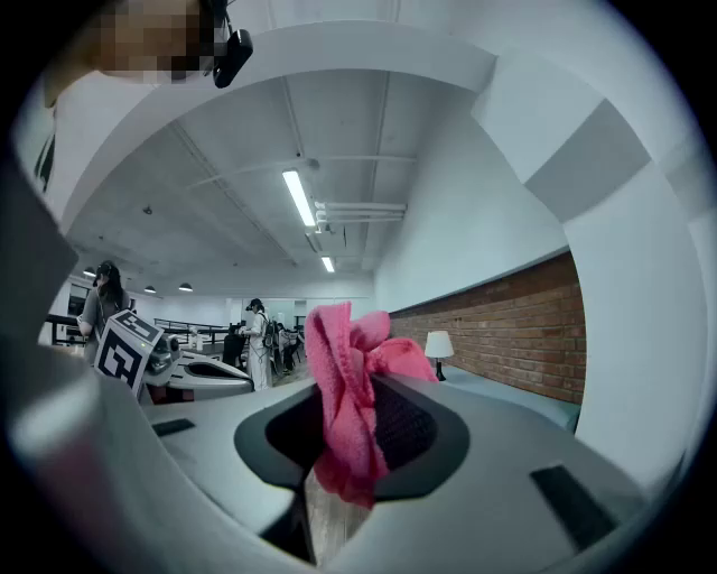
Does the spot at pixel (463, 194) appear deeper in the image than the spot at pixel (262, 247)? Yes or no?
No
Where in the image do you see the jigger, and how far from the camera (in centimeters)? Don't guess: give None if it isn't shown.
None
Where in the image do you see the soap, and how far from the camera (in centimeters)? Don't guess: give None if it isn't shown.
None
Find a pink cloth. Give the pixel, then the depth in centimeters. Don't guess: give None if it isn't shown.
(342, 381), 9.3 cm
